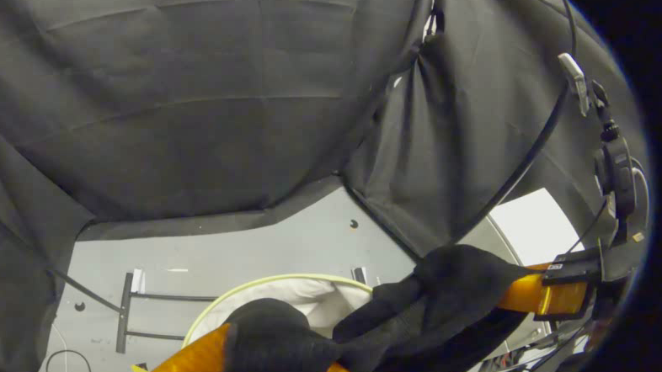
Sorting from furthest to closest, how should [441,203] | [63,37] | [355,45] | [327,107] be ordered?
[441,203], [327,107], [355,45], [63,37]

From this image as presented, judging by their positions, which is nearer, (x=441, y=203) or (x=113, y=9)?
(x=113, y=9)

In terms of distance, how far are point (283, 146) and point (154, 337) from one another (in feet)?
2.997

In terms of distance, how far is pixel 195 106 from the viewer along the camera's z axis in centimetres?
70.6

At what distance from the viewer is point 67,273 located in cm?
63.2

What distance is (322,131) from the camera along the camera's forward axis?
1031mm

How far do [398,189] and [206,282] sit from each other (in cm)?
96.3

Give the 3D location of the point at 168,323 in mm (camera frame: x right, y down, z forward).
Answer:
(-514, 545, 677)

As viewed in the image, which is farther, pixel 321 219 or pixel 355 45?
pixel 321 219

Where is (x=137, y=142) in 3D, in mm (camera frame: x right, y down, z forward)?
(-593, -165, 674)

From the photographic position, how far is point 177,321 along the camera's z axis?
0.698 meters

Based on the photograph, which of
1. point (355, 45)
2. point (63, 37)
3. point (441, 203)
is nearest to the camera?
point (63, 37)

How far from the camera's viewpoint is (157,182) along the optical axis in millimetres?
812

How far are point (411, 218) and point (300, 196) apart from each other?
1.818ft

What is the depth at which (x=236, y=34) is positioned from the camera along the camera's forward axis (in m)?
0.619

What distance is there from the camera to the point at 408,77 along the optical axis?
1.089 m

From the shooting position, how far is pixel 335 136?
1.105 m

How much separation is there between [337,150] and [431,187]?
468 mm

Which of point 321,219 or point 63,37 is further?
point 321,219

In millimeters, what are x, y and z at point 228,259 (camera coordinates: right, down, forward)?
(-383, 328, 947)

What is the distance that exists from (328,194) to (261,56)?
84.1 centimetres

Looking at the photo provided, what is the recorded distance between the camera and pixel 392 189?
131.7 centimetres

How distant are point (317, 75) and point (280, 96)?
6.00 inches
